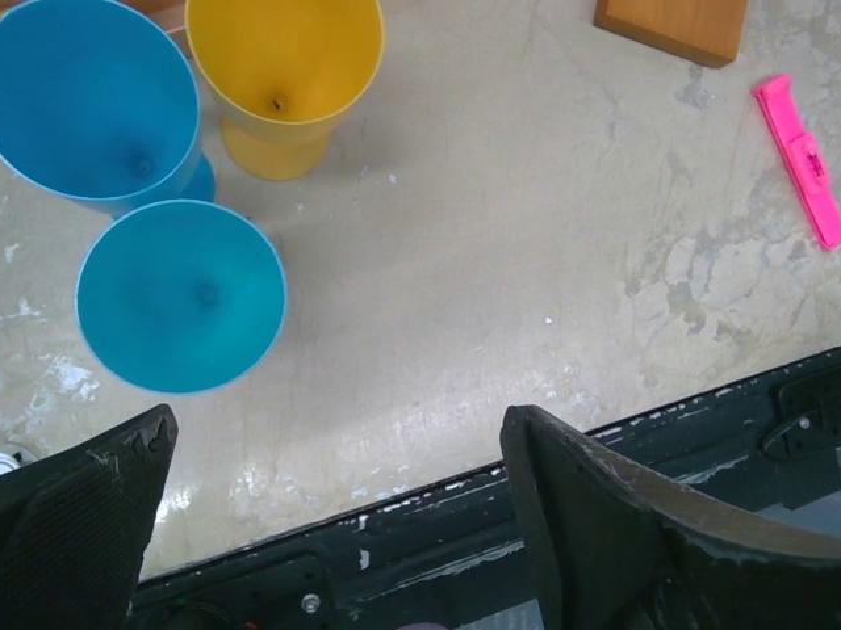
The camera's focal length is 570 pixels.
Query: Distance of the yellow cup located at (288, 53) from the lens?
Result: 12.5 in
Query: is the yellow cup located at (288, 53) more right than the gripper fingers
Result: no
